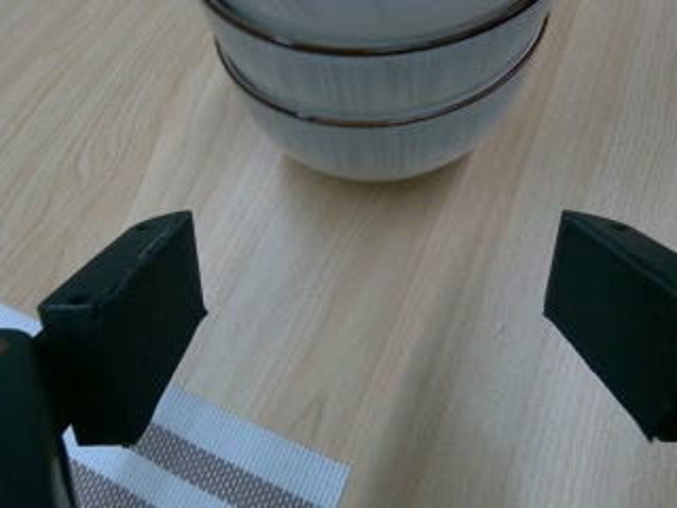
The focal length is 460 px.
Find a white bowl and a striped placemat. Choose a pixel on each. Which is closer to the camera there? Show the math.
White bowl: pixel (333, 81), depth ≈ 12.4 cm
Striped placemat: pixel (206, 460), depth ≈ 16.1 cm
Compare the depths: 12.4 < 16.1
Closer: white bowl
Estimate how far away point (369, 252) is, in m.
0.189
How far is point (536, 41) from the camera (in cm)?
15.1
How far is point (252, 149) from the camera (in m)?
0.220
